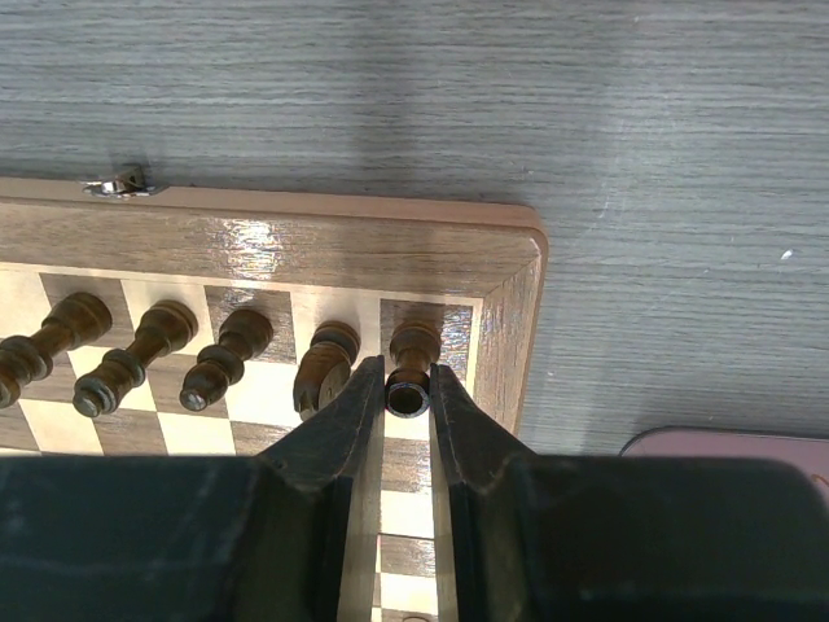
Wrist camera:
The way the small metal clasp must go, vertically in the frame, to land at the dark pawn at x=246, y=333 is down.
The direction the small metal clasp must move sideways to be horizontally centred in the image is right.
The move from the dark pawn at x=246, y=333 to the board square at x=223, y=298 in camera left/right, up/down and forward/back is 10 millimetres to the left, 12 millimetres up and 7 millimetres forward.
